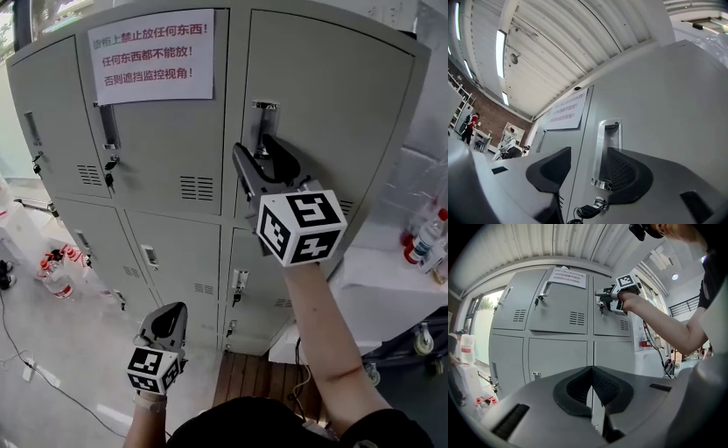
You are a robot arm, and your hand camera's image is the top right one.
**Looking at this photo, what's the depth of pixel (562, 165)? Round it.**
By my estimate, pixel (562, 165) is 3 in from the camera.

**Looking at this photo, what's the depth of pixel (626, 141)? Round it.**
By my estimate, pixel (626, 141) is 4 in from the camera.

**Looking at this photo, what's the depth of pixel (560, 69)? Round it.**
By my estimate, pixel (560, 69) is 52 in from the camera.

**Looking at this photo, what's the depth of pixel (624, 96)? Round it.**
By my estimate, pixel (624, 96) is 5 in from the camera.

